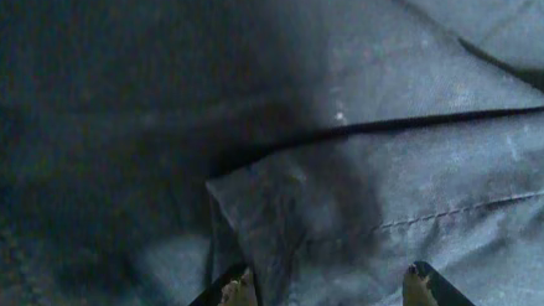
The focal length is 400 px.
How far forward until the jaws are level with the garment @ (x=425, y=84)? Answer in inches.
The garment @ (x=425, y=84): 2 inches.
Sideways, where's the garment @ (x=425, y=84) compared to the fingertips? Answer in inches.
1 inch right to line up with the garment @ (x=425, y=84).
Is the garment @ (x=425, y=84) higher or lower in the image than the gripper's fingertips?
In the image, the garment @ (x=425, y=84) appears higher than the gripper's fingertips.
